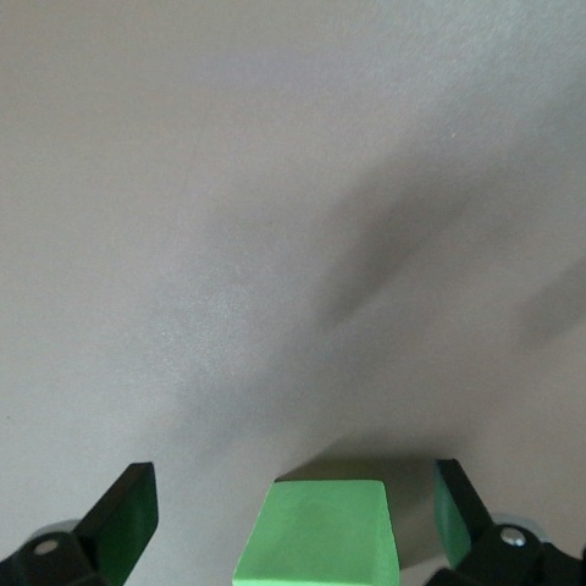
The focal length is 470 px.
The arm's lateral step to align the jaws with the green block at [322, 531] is 9 millimetres to the right.
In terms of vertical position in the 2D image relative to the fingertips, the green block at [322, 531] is further down.
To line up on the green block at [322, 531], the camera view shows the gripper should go down.
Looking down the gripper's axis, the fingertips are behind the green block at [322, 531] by 44 millimetres.
